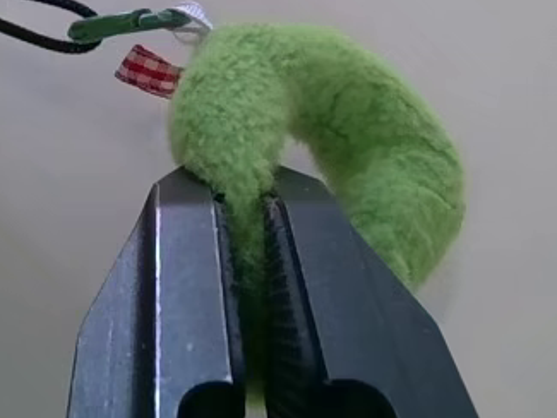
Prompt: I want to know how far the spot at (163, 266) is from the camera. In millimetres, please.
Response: 69 mm

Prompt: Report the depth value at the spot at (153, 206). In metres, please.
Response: 0.079 m

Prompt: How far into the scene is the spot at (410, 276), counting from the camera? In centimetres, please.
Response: 10.1 cm

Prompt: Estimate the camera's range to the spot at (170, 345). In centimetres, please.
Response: 6.3 cm

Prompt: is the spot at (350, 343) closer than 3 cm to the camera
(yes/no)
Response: no

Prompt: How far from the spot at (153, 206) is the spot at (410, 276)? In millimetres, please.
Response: 41 mm

